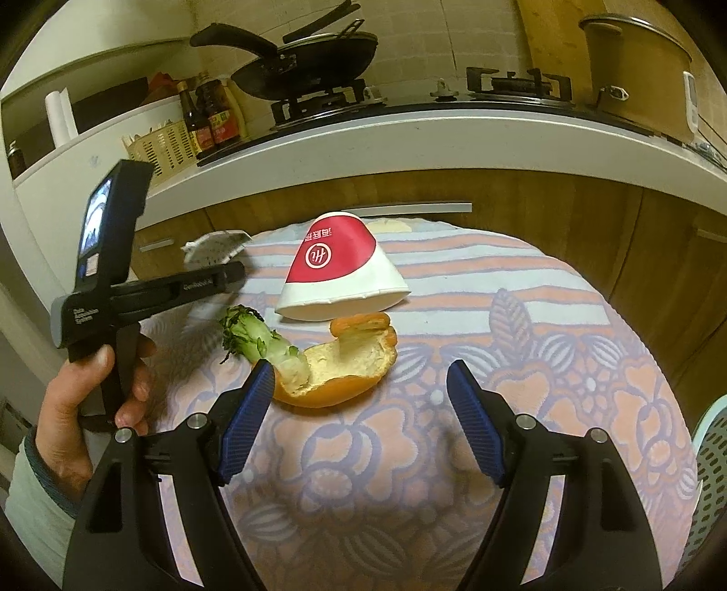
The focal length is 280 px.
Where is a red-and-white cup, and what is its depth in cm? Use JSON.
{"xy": [341, 273], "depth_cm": 19.5}
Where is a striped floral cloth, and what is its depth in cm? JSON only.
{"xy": [367, 493], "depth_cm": 11.4}
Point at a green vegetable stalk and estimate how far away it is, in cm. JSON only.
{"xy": [248, 337], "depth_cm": 17.7}
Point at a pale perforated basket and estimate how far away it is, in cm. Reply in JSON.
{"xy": [167, 146], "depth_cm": 52.2}
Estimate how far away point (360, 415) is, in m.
0.147
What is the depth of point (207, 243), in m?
0.210
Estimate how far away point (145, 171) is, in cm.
12.2
